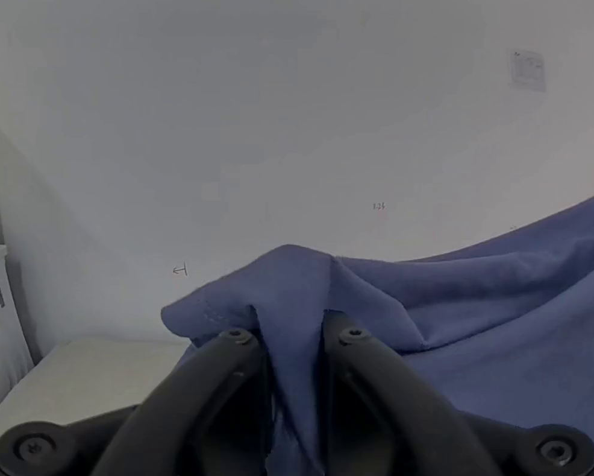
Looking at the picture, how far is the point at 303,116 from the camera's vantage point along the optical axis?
0.987m

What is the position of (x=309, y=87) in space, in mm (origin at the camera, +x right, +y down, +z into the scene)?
(38, -454, 963)

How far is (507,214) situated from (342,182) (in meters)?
0.715

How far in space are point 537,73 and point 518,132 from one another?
279 mm

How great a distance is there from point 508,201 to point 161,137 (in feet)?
4.214

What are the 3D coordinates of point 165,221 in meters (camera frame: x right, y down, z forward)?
(-0.409, -0.040, 1.023)

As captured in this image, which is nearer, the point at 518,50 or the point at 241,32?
the point at 241,32

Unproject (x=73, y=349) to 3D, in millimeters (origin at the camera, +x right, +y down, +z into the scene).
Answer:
(-731, 407, 964)

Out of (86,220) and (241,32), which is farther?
(86,220)

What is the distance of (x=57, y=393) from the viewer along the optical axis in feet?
2.477

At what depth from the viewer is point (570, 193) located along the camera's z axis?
1.240m

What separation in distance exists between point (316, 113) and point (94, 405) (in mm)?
1058

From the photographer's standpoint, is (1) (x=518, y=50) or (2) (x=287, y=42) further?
(1) (x=518, y=50)

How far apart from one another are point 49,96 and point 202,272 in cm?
77.3

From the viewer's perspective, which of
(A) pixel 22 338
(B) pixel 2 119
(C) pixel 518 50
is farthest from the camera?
(C) pixel 518 50

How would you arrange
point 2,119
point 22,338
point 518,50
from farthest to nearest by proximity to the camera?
point 518,50 > point 22,338 > point 2,119

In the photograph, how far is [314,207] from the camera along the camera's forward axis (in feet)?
3.521

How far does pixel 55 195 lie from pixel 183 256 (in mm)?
482

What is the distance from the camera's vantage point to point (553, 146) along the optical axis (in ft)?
3.796

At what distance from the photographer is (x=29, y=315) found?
1.049 m

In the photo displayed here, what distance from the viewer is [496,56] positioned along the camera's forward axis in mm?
1011

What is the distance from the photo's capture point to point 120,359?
0.967 meters

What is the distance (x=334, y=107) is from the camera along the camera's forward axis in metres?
0.991
